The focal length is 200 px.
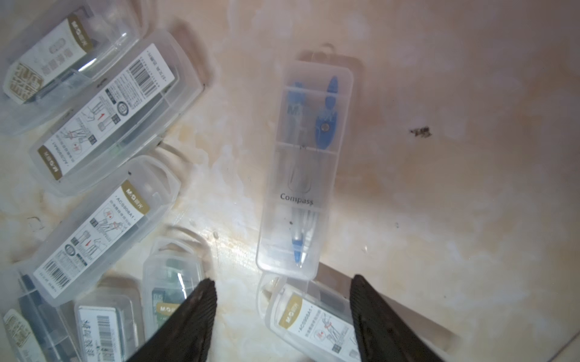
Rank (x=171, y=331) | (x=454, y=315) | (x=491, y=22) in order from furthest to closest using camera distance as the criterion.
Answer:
(x=454, y=315), (x=491, y=22), (x=171, y=331)

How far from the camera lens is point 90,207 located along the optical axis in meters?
0.144

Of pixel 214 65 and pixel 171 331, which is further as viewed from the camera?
pixel 214 65

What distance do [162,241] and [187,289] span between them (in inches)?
1.52

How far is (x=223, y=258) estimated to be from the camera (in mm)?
156

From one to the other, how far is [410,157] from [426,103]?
3.4cm

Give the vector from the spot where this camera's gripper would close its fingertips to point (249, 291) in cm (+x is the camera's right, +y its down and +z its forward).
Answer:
(-2.6, 3.4, 6.2)

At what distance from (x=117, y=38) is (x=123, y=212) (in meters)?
0.107

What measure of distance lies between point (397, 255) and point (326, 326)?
0.066 meters

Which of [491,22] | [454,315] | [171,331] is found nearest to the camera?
[171,331]

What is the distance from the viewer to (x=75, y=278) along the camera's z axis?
15.1cm

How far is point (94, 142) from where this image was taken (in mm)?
136

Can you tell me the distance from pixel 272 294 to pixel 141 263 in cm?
10.9

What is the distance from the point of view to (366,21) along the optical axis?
0.128m

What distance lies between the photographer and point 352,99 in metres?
0.134

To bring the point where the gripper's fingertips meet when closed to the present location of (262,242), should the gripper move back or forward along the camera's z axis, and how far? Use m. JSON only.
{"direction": "forward", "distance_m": 0.047}

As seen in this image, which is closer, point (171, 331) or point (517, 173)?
point (171, 331)

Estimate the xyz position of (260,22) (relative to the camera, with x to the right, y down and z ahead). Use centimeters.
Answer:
(-1.5, -9.4, 13.5)

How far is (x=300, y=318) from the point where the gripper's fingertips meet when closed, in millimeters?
60

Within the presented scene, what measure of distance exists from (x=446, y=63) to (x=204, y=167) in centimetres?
17.3

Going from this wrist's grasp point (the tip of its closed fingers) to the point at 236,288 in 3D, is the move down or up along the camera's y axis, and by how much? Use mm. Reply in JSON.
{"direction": "down", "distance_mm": 32}

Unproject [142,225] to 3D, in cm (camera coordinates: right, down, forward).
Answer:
(-9.8, 3.3, 14.1)

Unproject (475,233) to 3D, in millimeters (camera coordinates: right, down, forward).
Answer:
(128, 36, 135)

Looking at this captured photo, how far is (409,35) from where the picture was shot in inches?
4.99

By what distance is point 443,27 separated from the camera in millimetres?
124

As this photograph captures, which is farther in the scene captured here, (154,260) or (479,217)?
(154,260)

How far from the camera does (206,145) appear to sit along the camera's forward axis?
0.148 m
